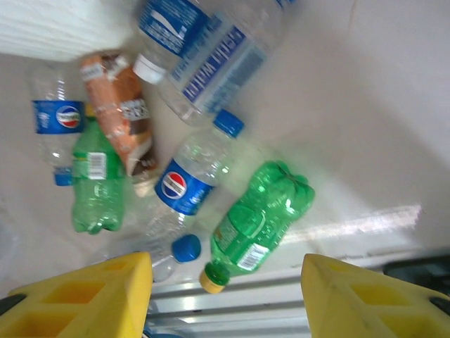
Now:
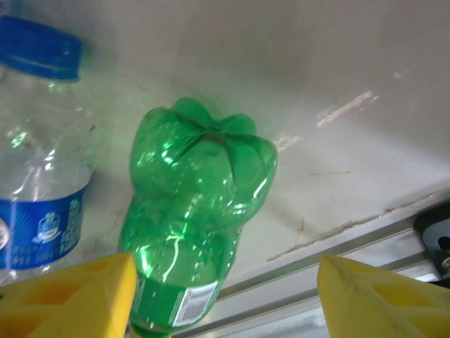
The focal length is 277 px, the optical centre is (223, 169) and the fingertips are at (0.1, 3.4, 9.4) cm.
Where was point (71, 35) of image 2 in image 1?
[240, 120]
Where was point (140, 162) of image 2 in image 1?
[256, 179]
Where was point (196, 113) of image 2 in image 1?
[284, 167]
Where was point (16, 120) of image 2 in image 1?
[196, 144]
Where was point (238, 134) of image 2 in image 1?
[300, 182]
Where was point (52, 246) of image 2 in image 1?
[192, 207]
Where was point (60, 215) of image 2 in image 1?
[204, 193]
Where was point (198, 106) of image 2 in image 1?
[285, 165]
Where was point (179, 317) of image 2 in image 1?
[242, 261]
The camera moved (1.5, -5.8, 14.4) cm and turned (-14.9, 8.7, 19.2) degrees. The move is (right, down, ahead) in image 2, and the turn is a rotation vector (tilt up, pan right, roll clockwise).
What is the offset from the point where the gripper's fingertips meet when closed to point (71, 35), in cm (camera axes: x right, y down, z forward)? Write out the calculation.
Same point in image 1: (240, 120)
Lens distortion: small
Corrected for the turn = (240, 120) rotated by (14.9, -8.7, -19.2) degrees = (167, 45)
Disparity in x = 167 - 71 = 96 px
Pixels from centre = 167 - 223 = -56 px
Depth = (focal length * move right - pixels from centre * move ahead) / disparity = (277 * 1.5 - (-56) * 14.4) / 96 = (415.5 - (-806.4)) / 96 = 1221.9 / 96 = 12.7 cm
Right of the camera = (x - centre x) * depth / focal length = (71 - 223) * 12.7 / 277 = -7.0 cm
Down from the camera = (y - centre y) * depth / focal length = (35 - 169) * 12.7 / 277 = -6.1 cm
From the fingertips = (right, down, depth) - fingertips = (-7.0, -6.1, 12.7) - (0.1, 3.4, 9.4) = (-7.1, -9.5, 3.3) cm
Would the fingertips close on that exact spot? no
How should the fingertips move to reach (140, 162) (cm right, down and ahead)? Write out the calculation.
Same point in image 1: (256, 179)
Lens distortion: small
Corrected for the turn = (256, 179) rotated by (14.9, -8.7, -19.2) degrees = (204, 103)
Disparity in x = 204 - 140 = 64 px
Pixels from centre = 204 - 223 = -19 px
Depth = (focal length * move right - pixels from centre * move ahead) / disparity = (277 * 1.5 - (-19) * 14.4) / 64 = (415.5 - (-273.6)) / 64 = 689.1 / 64 = 10.8 cm
Right of the camera = (x - centre x) * depth / focal length = (140 - 223) * 10.8 / 277 = -3.2 cm
Down from the camera = (y - centre y) * depth / focal length = (162 - 169) * 10.8 / 277 = -0.3 cm
From the fingertips = (right, down, depth) - fingertips = (-3.2, -0.3, 10.8) - (0.1, 3.4, 9.4) = (-3.3, -3.7, 1.4) cm
Would the fingertips close on that exact spot? no
